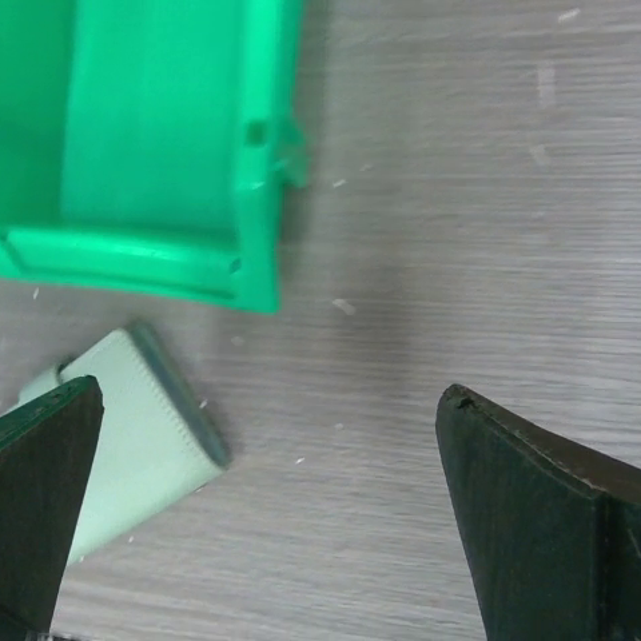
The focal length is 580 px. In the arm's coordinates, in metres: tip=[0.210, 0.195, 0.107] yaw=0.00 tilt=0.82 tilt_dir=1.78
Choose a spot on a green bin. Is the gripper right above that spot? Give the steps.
Green bin: at (50, 140)
Where the gripper would land: (320, 351)
Error right in the image ~ -0.113 m
Error up in the image ~ 0.089 m
Image right, in the arm's axes = (cos(yaw), sin(yaw)) = (cos(0.00), sin(0.00)) = (1.000, 0.000)
Image up, in the arm's axes = (-sin(yaw), cos(yaw)) = (0.000, 1.000)
Move = error right * image right + error up * image up = -0.113 * (1.000, 0.000) + 0.089 * (0.000, 1.000) = (-0.113, 0.089) m
New position = tip + move = (0.210, 0.195) + (-0.113, 0.089) = (0.097, 0.284) m
Distance to move = sqrt((-0.113)**2 + 0.089**2) = 0.144 m
Lined up (within 0.02 m)? 0.144 >= 0.02, so no
